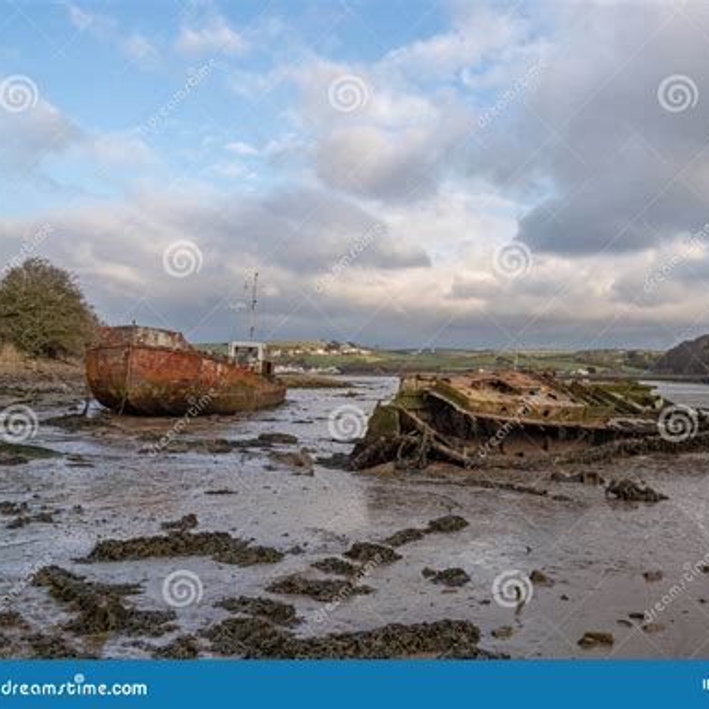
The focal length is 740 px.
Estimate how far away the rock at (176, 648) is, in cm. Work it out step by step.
Endpoints: (153, 649), (199, 649)
True span ≈ 35.2 cm
Span in pixels = 199 - 153 = 46 px
Depth = focal length · true span / span in pixels = 740 · 35.2 / 46 = 566.3 cm
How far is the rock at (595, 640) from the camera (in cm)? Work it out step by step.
Endpoints: (577, 641), (613, 638)
True span ≈ 31.9 cm
Span in pixels = √((613 - 577)² + (641 - 638)²) = 36 px
Depth = focal length · true span / span in pixels = 740 · 31.9 / 36 = 655.7 cm
